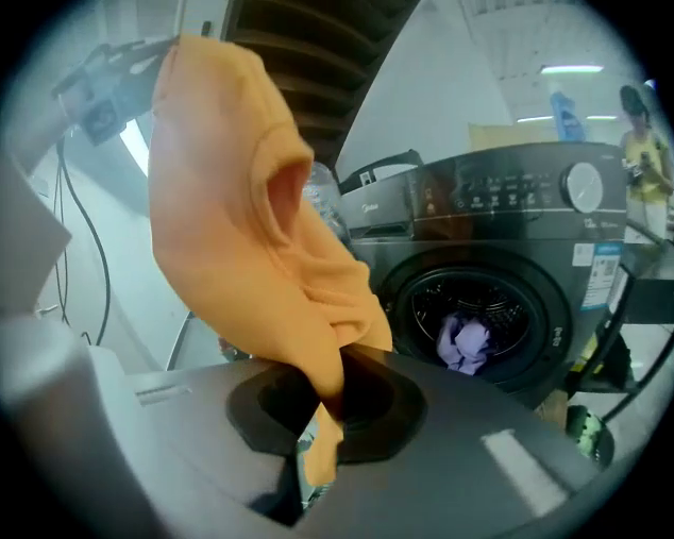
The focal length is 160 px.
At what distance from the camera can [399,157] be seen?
871 millimetres

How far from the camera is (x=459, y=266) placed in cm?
24.8

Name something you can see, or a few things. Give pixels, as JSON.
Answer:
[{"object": "drum", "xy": [496, 299]}, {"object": "washer", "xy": [508, 199]}]

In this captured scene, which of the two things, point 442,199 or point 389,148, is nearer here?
point 442,199

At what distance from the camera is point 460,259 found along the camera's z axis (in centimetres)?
24.1

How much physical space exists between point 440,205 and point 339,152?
176.8 cm

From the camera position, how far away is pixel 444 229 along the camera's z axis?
9.19 inches

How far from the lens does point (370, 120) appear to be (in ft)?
3.657

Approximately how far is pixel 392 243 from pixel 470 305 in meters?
0.279

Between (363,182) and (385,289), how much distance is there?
89.6 cm

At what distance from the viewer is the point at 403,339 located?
455 mm

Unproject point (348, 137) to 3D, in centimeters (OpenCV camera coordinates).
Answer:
(11.7, -135.8, 136.5)

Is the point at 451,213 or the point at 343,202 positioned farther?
the point at 343,202

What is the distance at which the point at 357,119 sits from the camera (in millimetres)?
1184

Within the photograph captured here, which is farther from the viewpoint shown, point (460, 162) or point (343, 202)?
point (343, 202)

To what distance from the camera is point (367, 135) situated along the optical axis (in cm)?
122.1

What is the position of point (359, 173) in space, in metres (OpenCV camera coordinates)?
(0.161, -0.670, 1.013)

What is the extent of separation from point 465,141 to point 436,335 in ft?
4.197
